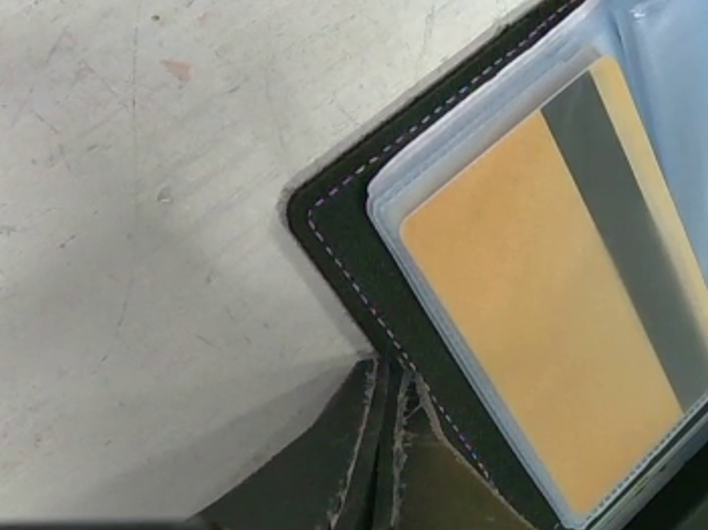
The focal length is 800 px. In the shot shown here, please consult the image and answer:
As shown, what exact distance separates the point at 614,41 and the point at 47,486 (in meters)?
0.127

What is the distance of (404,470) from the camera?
93 mm

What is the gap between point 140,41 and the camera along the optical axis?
4.78 inches

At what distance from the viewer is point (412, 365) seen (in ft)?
0.488

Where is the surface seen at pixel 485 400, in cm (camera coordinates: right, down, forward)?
(2.6, 2.7, 15.3)

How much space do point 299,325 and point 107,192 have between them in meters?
0.040

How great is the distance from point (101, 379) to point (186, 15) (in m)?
0.059

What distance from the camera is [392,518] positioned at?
79mm

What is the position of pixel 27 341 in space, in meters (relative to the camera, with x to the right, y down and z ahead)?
(-0.050, 0.012, 0.124)

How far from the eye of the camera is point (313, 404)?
0.148m

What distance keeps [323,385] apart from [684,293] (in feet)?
0.268

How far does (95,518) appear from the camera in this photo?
0.135m

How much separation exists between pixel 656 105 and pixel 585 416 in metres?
0.065

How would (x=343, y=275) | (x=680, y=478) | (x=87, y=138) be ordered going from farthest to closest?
(x=680, y=478)
(x=343, y=275)
(x=87, y=138)

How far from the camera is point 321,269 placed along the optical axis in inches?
5.52

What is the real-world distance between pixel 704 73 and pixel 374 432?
10.1cm

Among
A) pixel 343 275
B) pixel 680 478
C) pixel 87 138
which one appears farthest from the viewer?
pixel 680 478

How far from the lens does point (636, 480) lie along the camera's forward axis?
203 mm

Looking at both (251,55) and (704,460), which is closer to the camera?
(251,55)

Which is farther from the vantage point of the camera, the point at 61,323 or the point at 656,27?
the point at 656,27

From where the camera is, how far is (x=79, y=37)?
11.8 cm

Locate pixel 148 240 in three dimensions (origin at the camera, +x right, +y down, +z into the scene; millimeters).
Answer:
(-32, -4, 128)

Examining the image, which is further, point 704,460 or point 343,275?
point 704,460
